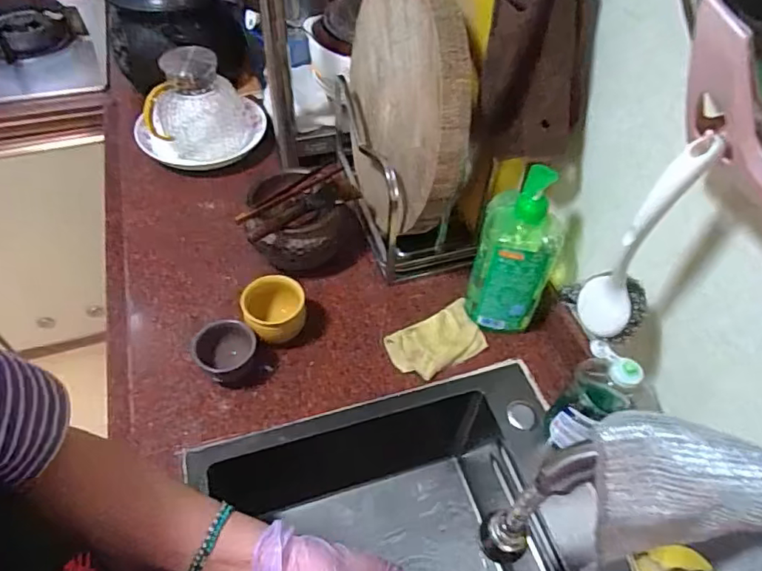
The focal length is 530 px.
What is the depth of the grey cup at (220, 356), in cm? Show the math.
Edges: (190, 348), (257, 348)
Physical size ≈ 8.5 cm
Size in the image = 257 − 190 = 67 px
Distance = focal length × physical size ÷ size in the image = 530 × 8.5 ÷ 67 = 67.2 cm
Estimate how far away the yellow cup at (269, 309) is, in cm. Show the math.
Edges: (273, 274), (273, 344)
Physical size ≈ 9.3 cm
Size in the image = 344 − 274 = 70 px
Distance = focal length × physical size ÷ size in the image = 530 × 9.3 ÷ 70 = 70.4 cm
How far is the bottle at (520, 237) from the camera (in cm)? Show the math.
Edges: (539, 163), (498, 331)
Physical size ≈ 21.8 cm
Size in the image = √((539 − 498)² + (331 − 163)²) = 173 px
Distance = focal length × physical size ÷ size in the image = 530 × 21.8 ÷ 173 = 66.8 cm
